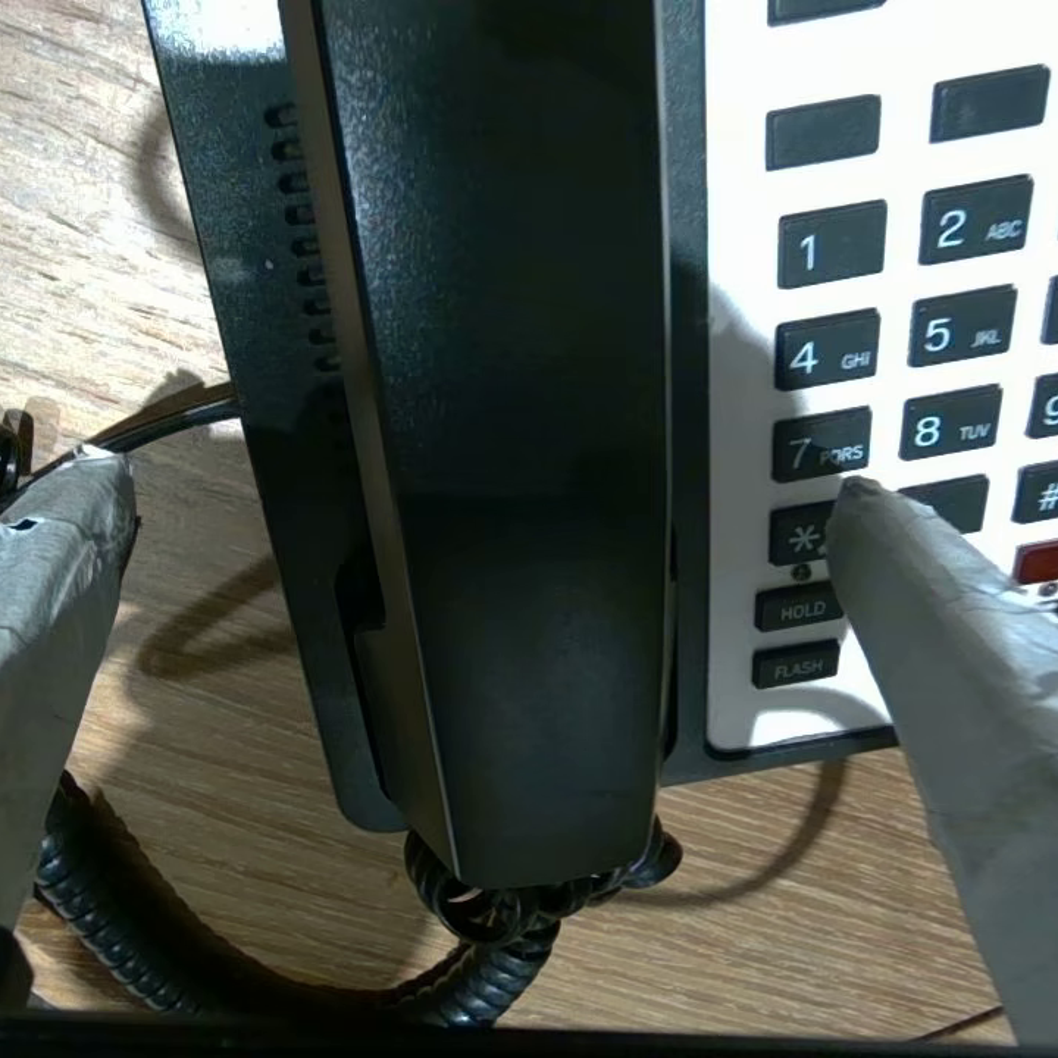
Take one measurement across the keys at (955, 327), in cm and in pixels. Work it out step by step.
Real size ≈ 1.5 cm
Edges: (910, 335), (1013, 318)
Size in pixels = √((1013 − 910)² + (335 − 318)²) = 104 px
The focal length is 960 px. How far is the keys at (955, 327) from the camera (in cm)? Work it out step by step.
Distance = focal length × real size ÷ size in pixels = 960 × 1.5 ÷ 104 = 13.8 cm
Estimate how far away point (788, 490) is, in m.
0.15
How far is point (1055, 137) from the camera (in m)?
0.13
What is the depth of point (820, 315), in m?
0.14
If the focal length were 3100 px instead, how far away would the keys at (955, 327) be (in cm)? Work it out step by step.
Distance = focal length × real size ÷ size in pixels = 3100 × 1.5 ÷ 104 = 44.7 cm
